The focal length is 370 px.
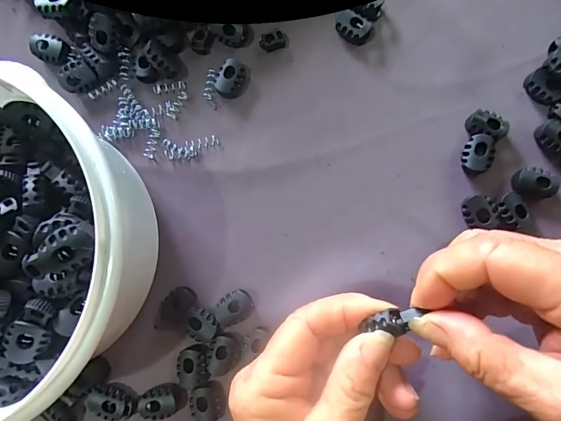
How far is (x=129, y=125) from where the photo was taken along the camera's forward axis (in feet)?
0.759

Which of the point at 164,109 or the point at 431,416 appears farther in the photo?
the point at 164,109

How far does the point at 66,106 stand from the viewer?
0.162 meters

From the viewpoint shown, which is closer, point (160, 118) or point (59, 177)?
point (59, 177)

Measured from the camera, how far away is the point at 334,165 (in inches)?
8.75

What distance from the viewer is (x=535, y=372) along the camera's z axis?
128 millimetres

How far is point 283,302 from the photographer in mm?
218

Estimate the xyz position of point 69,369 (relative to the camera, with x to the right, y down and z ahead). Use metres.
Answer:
(-0.085, 0.064, 0.153)

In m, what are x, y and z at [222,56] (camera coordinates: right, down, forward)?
(-0.037, -0.098, 0.236)

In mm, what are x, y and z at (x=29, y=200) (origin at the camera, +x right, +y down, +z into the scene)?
(-109, -4, 165)

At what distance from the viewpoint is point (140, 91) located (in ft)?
0.772

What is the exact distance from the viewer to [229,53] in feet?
0.772

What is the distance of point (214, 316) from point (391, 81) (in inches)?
6.94

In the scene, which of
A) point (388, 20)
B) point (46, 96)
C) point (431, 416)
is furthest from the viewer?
point (388, 20)

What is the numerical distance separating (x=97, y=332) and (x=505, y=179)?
225 millimetres

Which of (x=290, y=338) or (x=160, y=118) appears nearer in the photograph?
(x=290, y=338)

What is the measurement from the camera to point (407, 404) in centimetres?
16.4

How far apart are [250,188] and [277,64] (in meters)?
0.080

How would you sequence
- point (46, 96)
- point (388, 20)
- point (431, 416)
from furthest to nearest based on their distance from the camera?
point (388, 20), point (431, 416), point (46, 96)

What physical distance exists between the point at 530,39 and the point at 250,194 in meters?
0.192

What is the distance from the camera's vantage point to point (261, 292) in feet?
0.721

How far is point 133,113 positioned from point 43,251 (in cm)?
11.3

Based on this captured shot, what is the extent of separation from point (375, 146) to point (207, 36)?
0.124m
